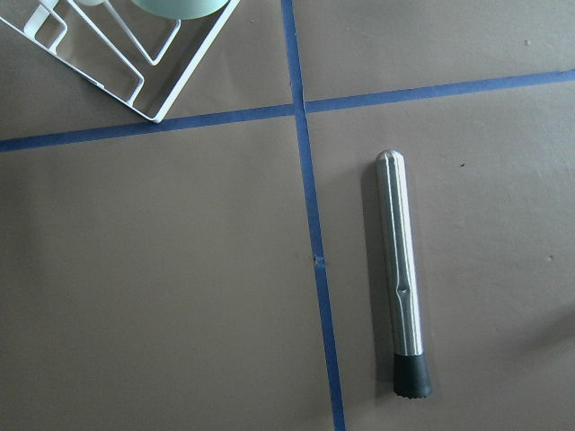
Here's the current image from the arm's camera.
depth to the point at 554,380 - 0.374 metres.
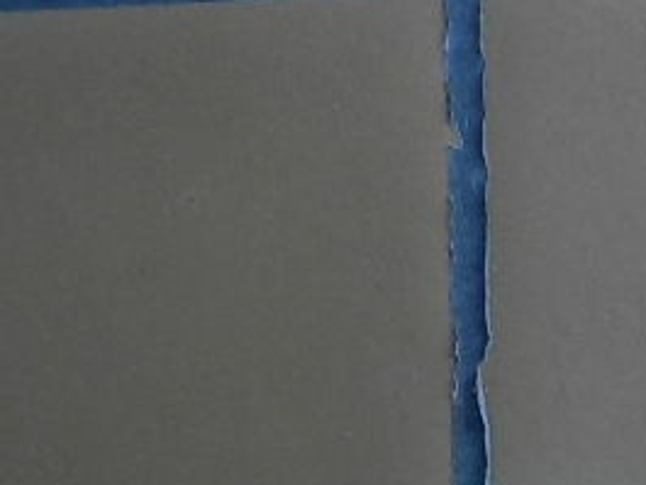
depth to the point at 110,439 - 0.274 metres.
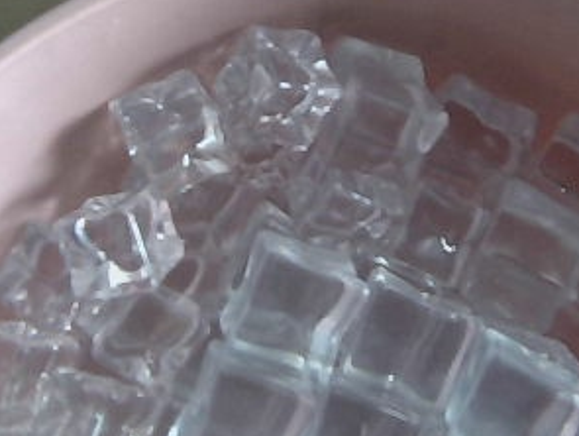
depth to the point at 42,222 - 0.198 metres.
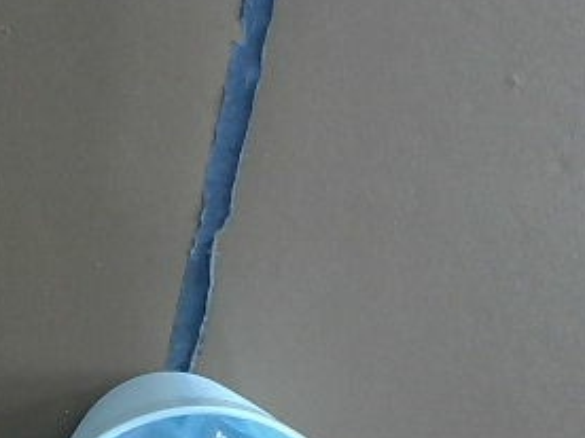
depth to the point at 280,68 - 0.286 metres.
